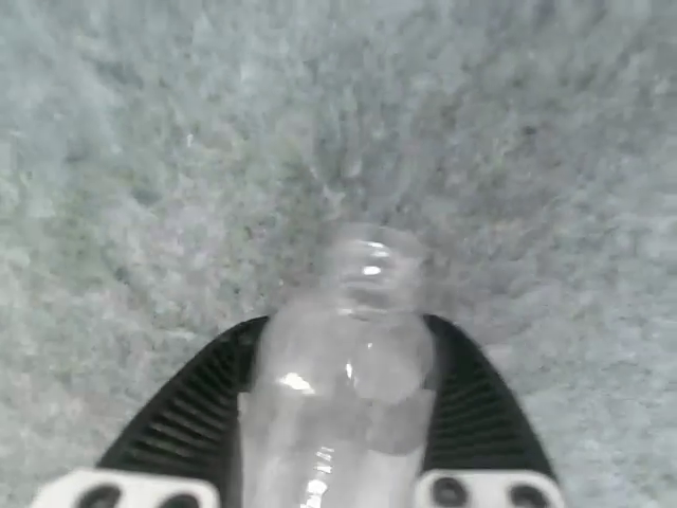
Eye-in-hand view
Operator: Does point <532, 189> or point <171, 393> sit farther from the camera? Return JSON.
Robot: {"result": "point <532, 189>"}
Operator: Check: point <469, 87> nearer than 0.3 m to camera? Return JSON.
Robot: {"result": true}
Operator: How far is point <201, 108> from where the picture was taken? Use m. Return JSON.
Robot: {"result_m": 0.109}
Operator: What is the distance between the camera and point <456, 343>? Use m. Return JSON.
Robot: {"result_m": 0.117}
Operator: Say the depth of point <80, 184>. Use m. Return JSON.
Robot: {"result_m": 0.116}
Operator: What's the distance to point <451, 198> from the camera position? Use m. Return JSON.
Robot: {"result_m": 0.118}
